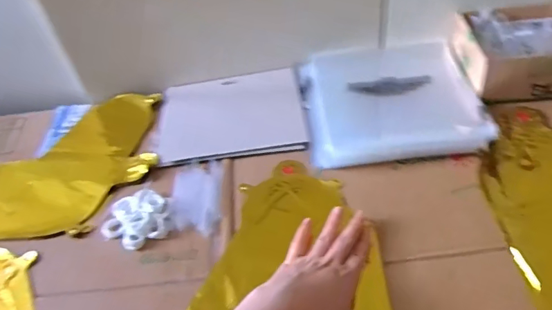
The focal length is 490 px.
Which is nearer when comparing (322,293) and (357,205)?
(322,293)

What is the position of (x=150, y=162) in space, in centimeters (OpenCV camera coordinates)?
(-16.5, 1.0, 64.0)

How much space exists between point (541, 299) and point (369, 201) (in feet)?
0.642

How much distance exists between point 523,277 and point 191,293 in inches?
13.34

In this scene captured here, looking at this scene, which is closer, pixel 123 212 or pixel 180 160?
pixel 123 212

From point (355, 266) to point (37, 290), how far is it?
344 mm

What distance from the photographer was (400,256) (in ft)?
1.675

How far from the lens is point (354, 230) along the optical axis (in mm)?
520

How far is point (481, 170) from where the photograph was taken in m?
0.572

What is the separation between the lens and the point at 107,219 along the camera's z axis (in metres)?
0.586

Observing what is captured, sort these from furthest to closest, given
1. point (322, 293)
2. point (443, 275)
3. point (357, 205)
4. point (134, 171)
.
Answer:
point (134, 171)
point (357, 205)
point (443, 275)
point (322, 293)

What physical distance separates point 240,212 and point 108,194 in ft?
0.580

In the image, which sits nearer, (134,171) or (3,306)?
(3,306)

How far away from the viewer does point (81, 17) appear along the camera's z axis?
0.663 metres

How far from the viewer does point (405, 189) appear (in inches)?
22.51

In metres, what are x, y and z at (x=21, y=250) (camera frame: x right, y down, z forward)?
(-0.307, 0.116, 0.588)

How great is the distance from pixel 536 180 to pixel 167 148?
45.7 cm

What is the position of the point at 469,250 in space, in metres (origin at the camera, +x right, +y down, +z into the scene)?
(0.202, 0.099, 0.509)

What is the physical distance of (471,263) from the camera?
49.9 centimetres

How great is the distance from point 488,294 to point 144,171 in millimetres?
424

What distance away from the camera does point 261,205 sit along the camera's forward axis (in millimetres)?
578

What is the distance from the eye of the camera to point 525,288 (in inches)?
18.63

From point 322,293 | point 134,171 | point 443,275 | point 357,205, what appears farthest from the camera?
point 134,171
